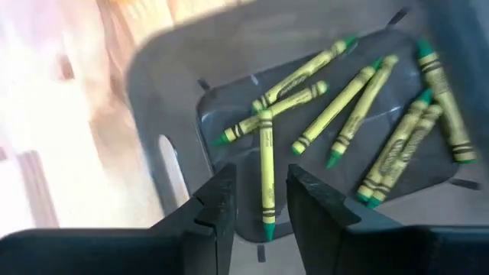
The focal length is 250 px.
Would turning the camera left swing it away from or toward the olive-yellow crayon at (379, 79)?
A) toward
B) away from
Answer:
B
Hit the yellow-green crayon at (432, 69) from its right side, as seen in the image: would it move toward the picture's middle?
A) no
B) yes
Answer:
B
